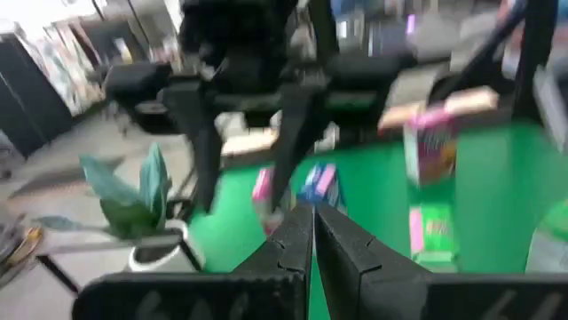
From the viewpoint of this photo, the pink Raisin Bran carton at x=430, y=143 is 0.473 m away.
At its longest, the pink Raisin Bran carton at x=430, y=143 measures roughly 0.126 m.
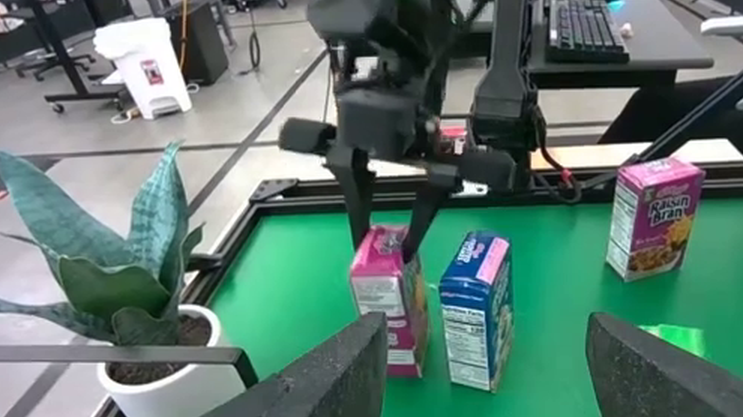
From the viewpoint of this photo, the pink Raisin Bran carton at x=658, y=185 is 0.465 m away.
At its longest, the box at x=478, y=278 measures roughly 0.136 m.
